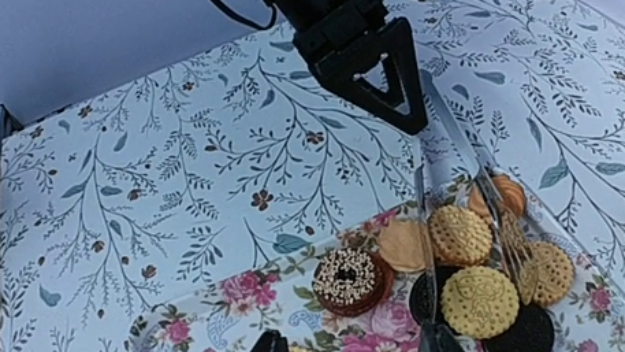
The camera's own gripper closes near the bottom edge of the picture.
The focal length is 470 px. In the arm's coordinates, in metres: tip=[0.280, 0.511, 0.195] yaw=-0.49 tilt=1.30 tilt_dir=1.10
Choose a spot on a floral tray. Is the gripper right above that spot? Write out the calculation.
Floral tray: pixel (192, 340)
Going straight down, the gripper lands: below the picture
Gap right in the picture ≈ -0.120 m
Gap up in the picture ≈ 0.070 m
Picture right, in the arm's axes = (cos(yaw), sin(yaw)) = (cos(-0.49), sin(-0.49)) = (0.882, -0.471)
Picture up, in the arm's axes = (-sin(yaw), cos(yaw)) = (0.471, 0.882)
Move = gap right × picture right + gap up × picture up = -0.120 × (0.882, -0.471) + 0.070 × (0.471, 0.882) = (-0.073, 0.118) m
Target = tip + move = (0.280, 0.511) + (-0.073, 0.118) = (0.207, 0.629) m
Length of the move = √((-0.073)² + 0.118²) = 0.139 m
Lined up (within 0.02 m)? 0.139 ≥ 0.02, so no
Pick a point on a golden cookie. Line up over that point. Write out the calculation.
Golden cookie: pixel (477, 302)
Going straight down, the gripper lands: below the picture
Gap right in the picture ≈ 0.062 m
Gap up in the picture ≈ 0.079 m
Picture right, in the arm's axes = (cos(yaw), sin(yaw)) = (cos(-0.49), sin(-0.49)) = (0.882, -0.471)
Picture up, in the arm's axes = (-sin(yaw), cos(yaw)) = (0.471, 0.882)
Move = gap right × picture right + gap up × picture up = 0.062 × (0.882, -0.471) + 0.079 × (0.471, 0.882) = (0.092, 0.040) m
Target = tip + move = (0.280, 0.511) + (0.092, 0.040) = (0.372, 0.551) m
Length of the move = √(0.092² + 0.040²) = 0.100 m
Lined up already (within 0.02 m)? 0.100 ≥ 0.02, so no
